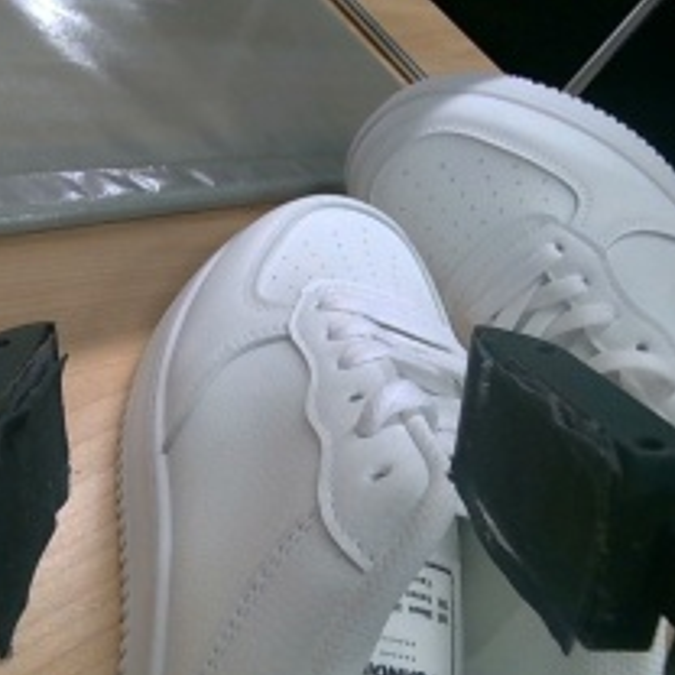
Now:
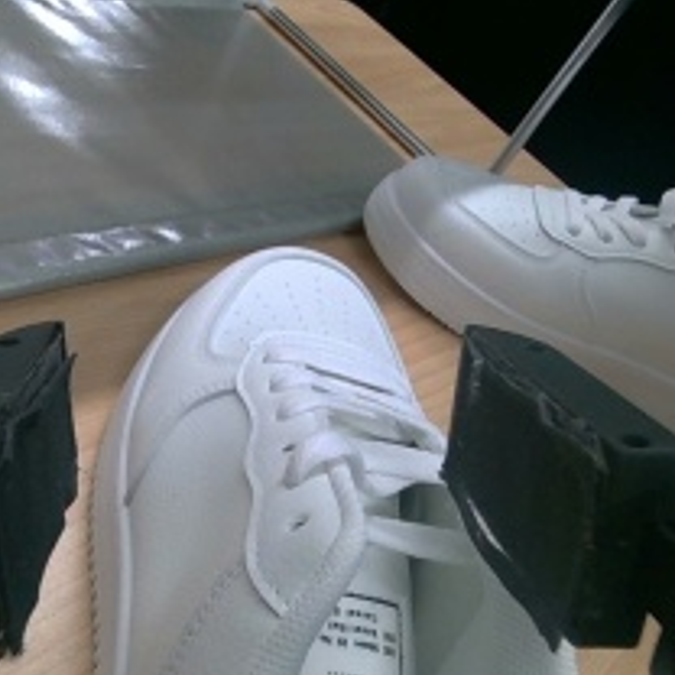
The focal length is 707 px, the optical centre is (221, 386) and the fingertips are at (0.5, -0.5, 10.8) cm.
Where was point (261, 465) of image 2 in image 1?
[326, 413]
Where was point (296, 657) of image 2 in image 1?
[381, 616]
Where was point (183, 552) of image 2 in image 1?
[237, 502]
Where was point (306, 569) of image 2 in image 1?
[394, 522]
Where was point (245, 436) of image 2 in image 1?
[303, 384]
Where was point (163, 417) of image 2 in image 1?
[207, 362]
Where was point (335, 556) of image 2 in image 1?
[428, 509]
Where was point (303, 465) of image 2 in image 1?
[380, 413]
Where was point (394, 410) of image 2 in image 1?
[452, 368]
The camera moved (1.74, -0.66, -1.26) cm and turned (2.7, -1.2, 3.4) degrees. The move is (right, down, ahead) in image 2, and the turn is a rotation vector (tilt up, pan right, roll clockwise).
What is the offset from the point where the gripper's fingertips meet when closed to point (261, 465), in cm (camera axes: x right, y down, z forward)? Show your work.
Match in image 1: (326, 413)
Lens distortion: small
Without the rotation = (326, 413) rotated by (-2.7, 1.2, -3.4) degrees = (344, 440)
Shift in x = 344 - 261 = 83 px
Pixels from centre = 344 - 221 = 123 px
Depth = (focal length * move right - pixels from centre * move ahead) / shift = (707 * 1.74 - 123 * (-1.26)) / 83 = (1230.18 - (-154.98)) / 83 = 1385.16 / 83 = 16.7 cm
Right of the camera = (x - centre x) * depth / focal length = (261 - 221) * 16.7 / 707 = 0.9 cm
Down from the camera = (y - centre y) * depth / focal length = (465 - 386) * 16.7 / 707 = 1.9 cm
Offset = (right, down, depth) - fingertips = (0.9, 1.9, 16.7) - (0.5, -0.5, 10.8) = (0.4, 2.4, 5.9) cm
Between the fingers? no
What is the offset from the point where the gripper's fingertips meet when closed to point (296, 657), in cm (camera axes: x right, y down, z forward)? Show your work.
Match in image 1: (381, 616)
Lens distortion: small
Without the rotation = (381, 616) rotated by (-2.7, 1.2, -3.4) degrees = (414, 644)
Shift in x = 414 - 296 = 118 px
Pixels from centre = 414 - 221 = 193 px
Depth = (focal length * move right - pixels from centre * move ahead) / shift = (707 * 1.74 - 193 * (-1.26)) / 118 = (1230.18 - (-243.18)) / 118 = 1473.36 / 118 = 12.5 cm
Right of the camera = (x - centre x) * depth / focal length = (296 - 221) * 12.5 / 707 = 1.3 cm
Down from the camera = (y - centre y) * depth / focal length = (657 - 386) * 12.5 / 707 = 4.8 cm
Offset = (right, down, depth) - fingertips = (1.3, 4.8, 12.5) - (0.5, -0.5, 10.8) = (0.8, 5.3, 1.7) cm
Between the fingers? no
